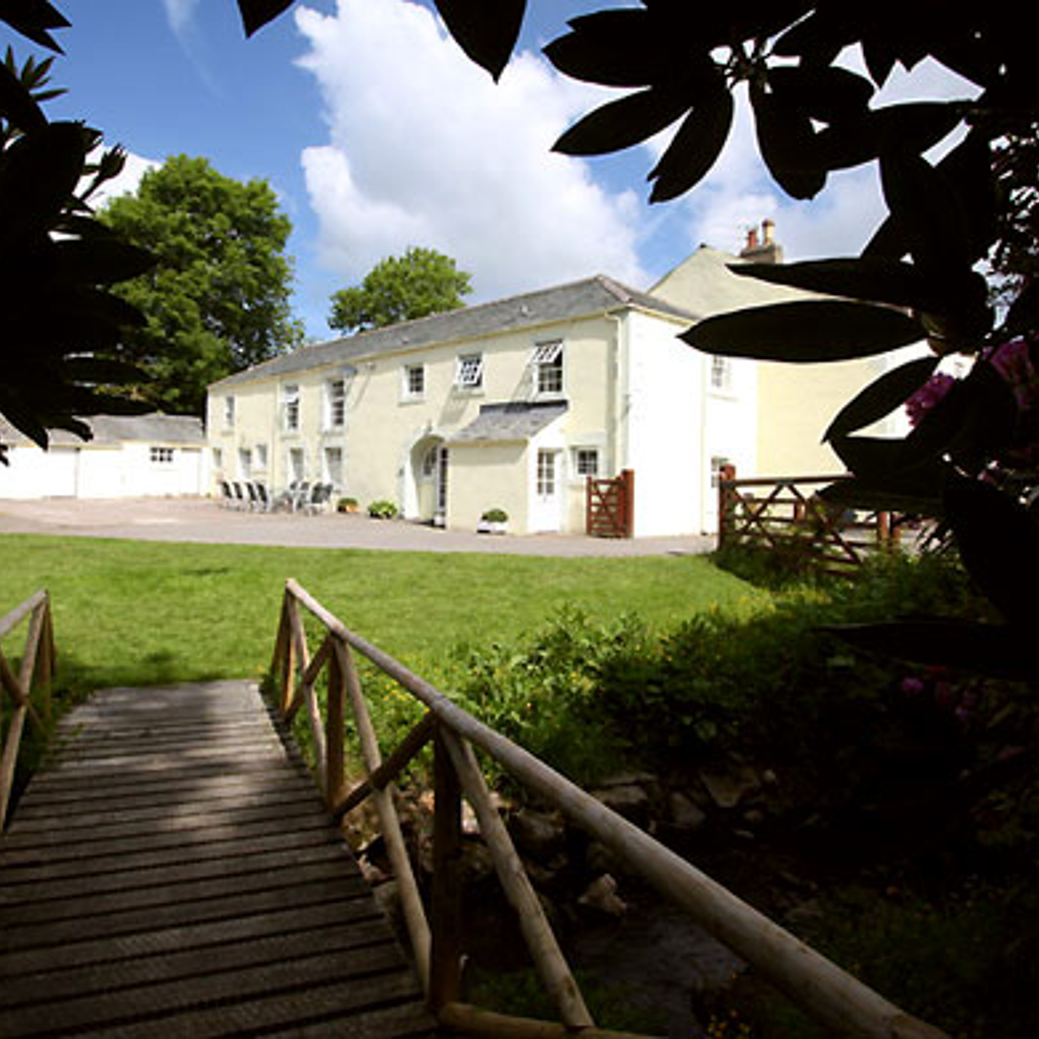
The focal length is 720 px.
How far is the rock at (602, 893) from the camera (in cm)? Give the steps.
Edges: (576, 902), (627, 903)
Actual size: about 31.9 cm
Apparent size = sqrt((627 - 576)^2 + (903 - 902)^2) = 51 px
Depth = focal length * actual size / apparent size = 720 * 31.9 / 51 = 450.4 cm
